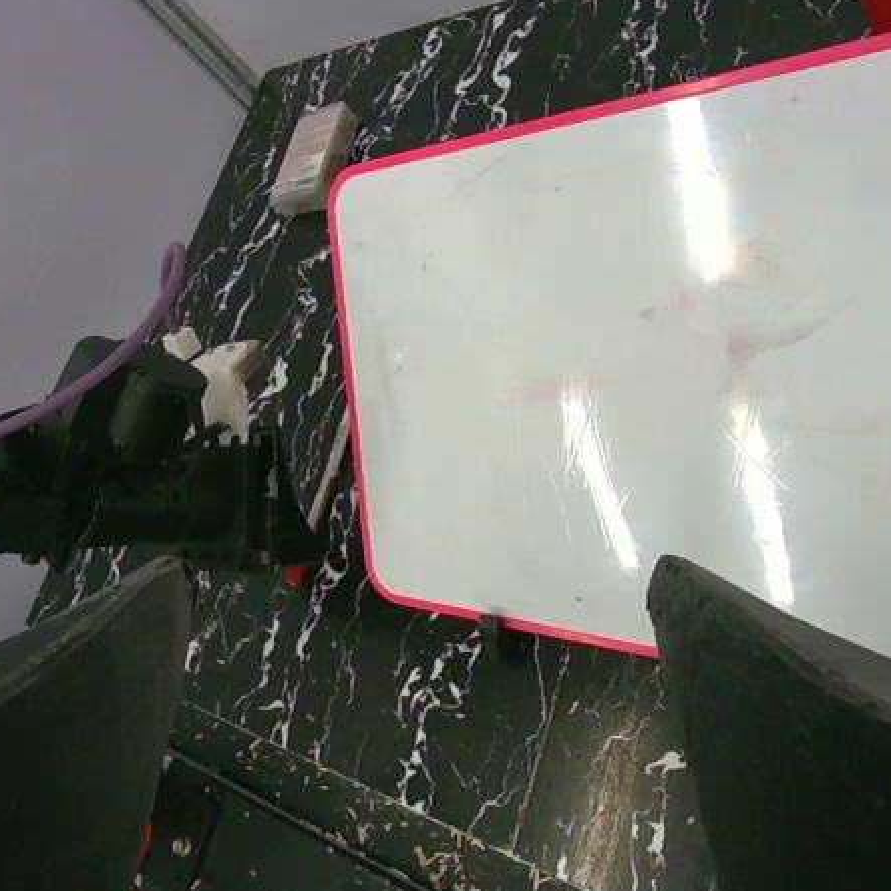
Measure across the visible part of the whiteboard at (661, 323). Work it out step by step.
Actual size: about 27.8 cm
Endpoints: (641, 653), (676, 86)
Apparent size = sqrt((676 - 641)^2 + (653 - 86)^2) = 568 px
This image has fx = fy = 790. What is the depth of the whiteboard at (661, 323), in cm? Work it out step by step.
Distance from the camera = focal length * actual size / apparent size = 790 * 27.8 / 568 = 38.7 cm
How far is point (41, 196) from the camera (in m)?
0.80
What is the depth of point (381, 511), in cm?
51.9
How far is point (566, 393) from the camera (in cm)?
41.7
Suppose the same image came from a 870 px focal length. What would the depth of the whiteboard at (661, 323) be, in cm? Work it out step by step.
Distance from the camera = focal length * actual size / apparent size = 870 * 27.8 / 568 = 42.6 cm
